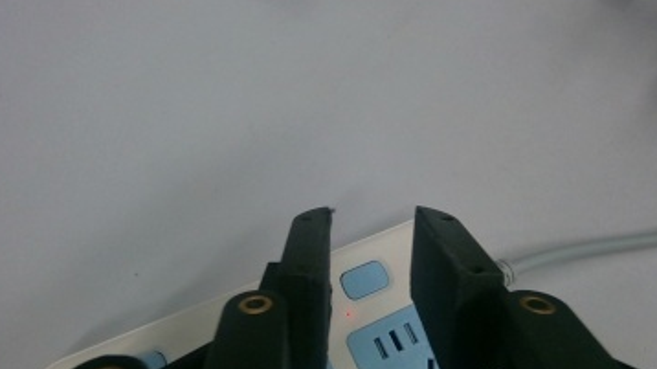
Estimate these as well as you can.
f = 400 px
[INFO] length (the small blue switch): 1.9 cm
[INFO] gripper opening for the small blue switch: 1.1 cm
